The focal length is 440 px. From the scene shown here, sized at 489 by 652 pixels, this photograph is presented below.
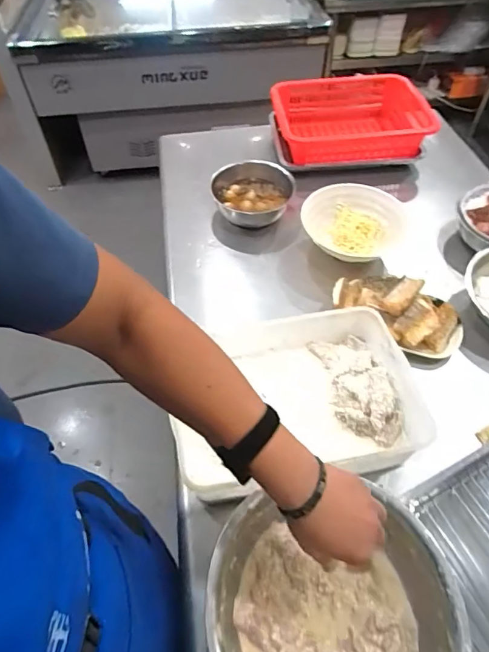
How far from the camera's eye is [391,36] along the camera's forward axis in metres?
2.177

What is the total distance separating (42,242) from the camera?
0.309m

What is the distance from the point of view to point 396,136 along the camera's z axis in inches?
39.96

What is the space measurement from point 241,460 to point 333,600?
24.0 cm

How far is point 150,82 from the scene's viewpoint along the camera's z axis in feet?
6.116

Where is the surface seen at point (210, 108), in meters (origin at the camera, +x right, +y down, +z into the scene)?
(-0.165, -1.075, 2.016)

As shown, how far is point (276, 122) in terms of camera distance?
1.187 metres

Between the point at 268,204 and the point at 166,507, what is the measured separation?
34.21 inches

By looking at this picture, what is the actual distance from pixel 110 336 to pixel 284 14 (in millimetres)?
2558

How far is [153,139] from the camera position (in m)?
2.151

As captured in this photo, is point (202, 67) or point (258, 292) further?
point (202, 67)

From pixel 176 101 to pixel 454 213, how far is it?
151.6 cm

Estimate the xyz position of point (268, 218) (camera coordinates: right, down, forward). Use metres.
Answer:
(0.056, -0.266, 1.021)

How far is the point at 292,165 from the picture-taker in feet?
3.574

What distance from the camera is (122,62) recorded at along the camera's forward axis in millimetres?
1783

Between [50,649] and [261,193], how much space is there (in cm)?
93.7

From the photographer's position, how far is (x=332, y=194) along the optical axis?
974 millimetres

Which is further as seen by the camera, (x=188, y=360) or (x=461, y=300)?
(x=461, y=300)

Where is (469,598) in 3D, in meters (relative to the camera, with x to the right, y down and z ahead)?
(0.285, 0.336, 0.625)

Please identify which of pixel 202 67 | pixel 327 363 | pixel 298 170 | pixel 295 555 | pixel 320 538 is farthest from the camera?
pixel 202 67

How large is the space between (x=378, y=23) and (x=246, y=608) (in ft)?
8.329

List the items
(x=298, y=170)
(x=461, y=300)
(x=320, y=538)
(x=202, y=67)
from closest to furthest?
1. (x=320, y=538)
2. (x=461, y=300)
3. (x=298, y=170)
4. (x=202, y=67)
